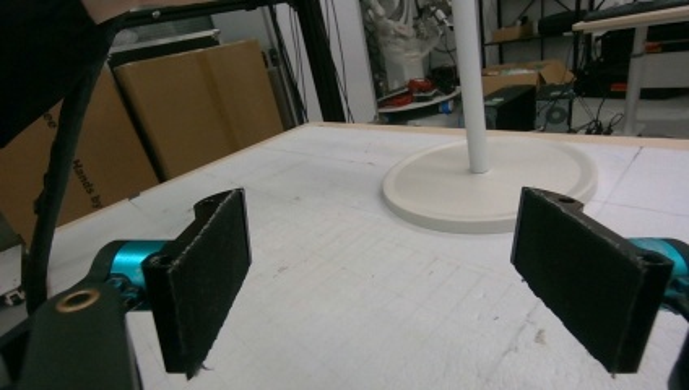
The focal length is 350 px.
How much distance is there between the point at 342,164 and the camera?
514 mm

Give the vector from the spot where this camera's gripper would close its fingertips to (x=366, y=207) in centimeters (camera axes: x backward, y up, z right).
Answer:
(-26.7, -0.7, 1.5)

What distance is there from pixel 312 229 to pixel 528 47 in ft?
10.862

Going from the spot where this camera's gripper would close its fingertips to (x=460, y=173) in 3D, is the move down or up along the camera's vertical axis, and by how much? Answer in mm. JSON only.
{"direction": "up", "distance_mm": 29}

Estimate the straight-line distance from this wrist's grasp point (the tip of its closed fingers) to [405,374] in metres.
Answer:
0.124

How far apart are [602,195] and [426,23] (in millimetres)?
3242

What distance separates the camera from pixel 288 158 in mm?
599

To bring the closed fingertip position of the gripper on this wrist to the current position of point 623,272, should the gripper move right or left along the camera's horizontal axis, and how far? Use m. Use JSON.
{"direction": "right", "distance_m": 0.042}

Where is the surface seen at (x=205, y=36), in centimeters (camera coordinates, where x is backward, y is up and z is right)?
(-221.1, 99.3, -87.3)

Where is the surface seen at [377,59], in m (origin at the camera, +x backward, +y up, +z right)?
(-3.239, 1.240, 0.307)

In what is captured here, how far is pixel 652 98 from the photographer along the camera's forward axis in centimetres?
212.7

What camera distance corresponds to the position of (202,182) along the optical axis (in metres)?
0.588

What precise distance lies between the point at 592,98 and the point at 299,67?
1.973 m

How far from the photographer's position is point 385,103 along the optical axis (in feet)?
9.996

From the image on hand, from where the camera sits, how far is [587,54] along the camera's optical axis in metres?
2.349

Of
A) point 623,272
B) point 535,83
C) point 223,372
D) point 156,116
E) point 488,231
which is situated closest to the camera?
point 623,272

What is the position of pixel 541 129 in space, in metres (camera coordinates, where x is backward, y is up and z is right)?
(-1.648, 0.305, 0.926)

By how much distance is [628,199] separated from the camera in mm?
289

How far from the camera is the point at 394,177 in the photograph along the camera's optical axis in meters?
0.405

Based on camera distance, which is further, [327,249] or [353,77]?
[353,77]

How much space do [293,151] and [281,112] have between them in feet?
6.033

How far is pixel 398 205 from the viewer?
0.342m

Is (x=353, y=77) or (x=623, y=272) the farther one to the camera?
(x=353, y=77)

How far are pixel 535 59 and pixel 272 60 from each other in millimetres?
2196

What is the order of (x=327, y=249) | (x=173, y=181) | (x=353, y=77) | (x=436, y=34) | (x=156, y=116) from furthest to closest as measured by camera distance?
(x=436, y=34), (x=353, y=77), (x=156, y=116), (x=173, y=181), (x=327, y=249)

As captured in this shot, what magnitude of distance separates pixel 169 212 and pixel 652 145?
0.584 meters

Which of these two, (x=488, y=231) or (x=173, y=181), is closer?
(x=488, y=231)
